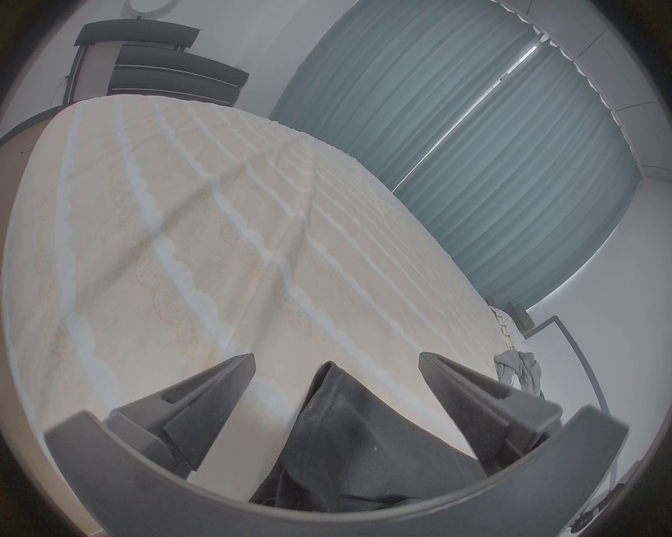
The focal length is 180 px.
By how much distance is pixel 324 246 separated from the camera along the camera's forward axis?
0.232m

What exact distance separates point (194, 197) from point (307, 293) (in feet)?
0.486

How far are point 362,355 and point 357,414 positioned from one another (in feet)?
0.188

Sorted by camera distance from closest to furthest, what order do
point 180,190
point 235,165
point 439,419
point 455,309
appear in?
point 180,190 < point 439,419 < point 235,165 < point 455,309

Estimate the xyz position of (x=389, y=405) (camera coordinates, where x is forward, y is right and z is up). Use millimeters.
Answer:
(141, 51, -126)

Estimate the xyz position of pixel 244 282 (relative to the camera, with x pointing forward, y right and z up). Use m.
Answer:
(0.134, -0.071, -0.011)

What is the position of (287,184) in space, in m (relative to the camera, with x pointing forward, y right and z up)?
(0.278, -0.077, 0.140)

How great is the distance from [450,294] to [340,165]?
59.9 cm

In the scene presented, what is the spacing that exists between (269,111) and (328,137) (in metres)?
0.953

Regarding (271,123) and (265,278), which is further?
(271,123)

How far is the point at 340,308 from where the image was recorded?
18.4cm

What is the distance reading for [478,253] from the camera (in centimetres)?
130.7

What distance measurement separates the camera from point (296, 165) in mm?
355

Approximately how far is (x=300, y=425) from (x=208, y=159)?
30.6 cm

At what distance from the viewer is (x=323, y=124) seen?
4.719 ft

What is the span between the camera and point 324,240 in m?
0.243

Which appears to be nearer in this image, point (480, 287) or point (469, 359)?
point (469, 359)

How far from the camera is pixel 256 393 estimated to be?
0.301 feet

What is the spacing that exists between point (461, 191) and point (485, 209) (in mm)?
245

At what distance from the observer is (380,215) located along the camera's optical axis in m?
0.505

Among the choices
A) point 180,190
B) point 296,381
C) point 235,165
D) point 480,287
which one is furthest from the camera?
point 480,287

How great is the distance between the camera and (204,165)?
0.180 metres

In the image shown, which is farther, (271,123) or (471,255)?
(471,255)
